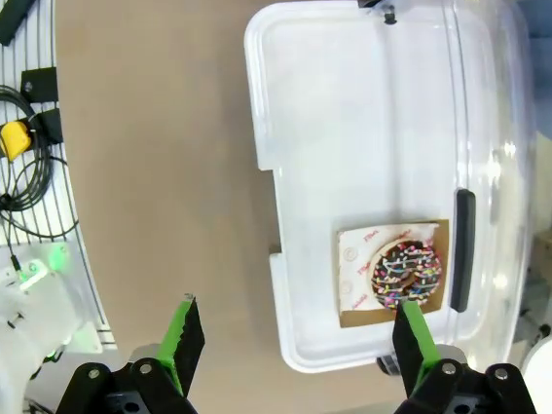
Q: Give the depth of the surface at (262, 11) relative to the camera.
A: roughly 13.1 inches
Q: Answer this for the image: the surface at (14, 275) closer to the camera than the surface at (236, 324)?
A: no
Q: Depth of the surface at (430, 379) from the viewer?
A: roughly 3.2 inches
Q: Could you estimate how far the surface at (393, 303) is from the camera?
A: roughly 16.2 inches
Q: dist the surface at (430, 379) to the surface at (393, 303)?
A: roughly 13.9 inches
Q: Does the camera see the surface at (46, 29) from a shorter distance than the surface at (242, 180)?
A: no
